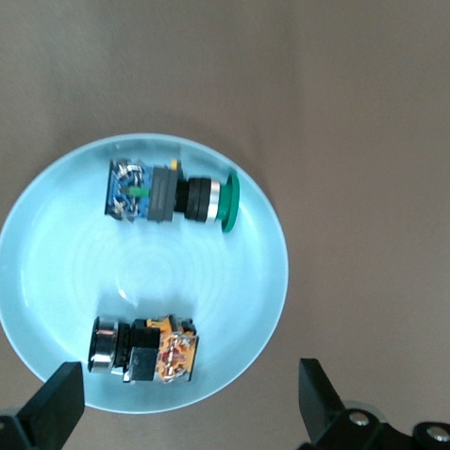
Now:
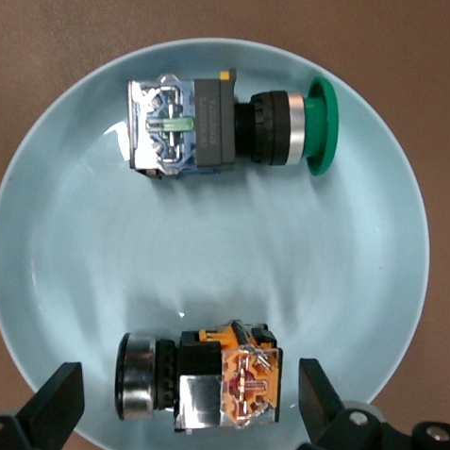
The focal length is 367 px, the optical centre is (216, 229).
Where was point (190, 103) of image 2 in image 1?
[148, 180]
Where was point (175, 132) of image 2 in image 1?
[136, 196]
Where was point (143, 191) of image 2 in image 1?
[109, 224]
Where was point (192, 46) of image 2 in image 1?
[155, 142]
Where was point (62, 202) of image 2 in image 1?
[52, 225]
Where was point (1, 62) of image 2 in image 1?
[21, 125]
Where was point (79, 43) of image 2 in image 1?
[78, 120]
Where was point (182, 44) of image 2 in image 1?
[148, 140]
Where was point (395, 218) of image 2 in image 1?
[271, 262]
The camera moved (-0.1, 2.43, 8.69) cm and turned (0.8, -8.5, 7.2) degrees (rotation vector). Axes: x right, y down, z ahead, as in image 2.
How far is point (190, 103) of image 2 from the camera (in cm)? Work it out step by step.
Same point in image 1: (148, 180)
Lens distortion: small
With the camera's turn undone = (148, 180) rotated by (-0.8, 8.5, -7.2) degrees = (198, 191)
Disparity in y = 191 - 103 = 88 px
Pixels from centre = 191 - 229 = -38 px
Depth = (focal length * move down - pixels from centre * move ahead) / disparity = (367 * 2.43 - (-38) * 8.69) / 88 = (891.81 - (-330.22)) / 88 = 1222.03 / 88 = 13.9 cm
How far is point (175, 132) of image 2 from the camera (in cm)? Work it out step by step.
Same point in image 1: (136, 196)
Lens distortion: small
With the camera's turn undone = (136, 196) rotated by (-0.8, 8.5, -7.2) degrees = (188, 208)
Disparity in y = 208 - 132 = 76 px
Pixels from centre = 208 - 229 = -21 px
Depth = (focal length * move down - pixels from centre * move ahead) / disparity = (367 * 2.43 - (-21) * 8.69) / 76 = (891.81 - (-182.49)) / 76 = 1074.3 / 76 = 14.1 cm
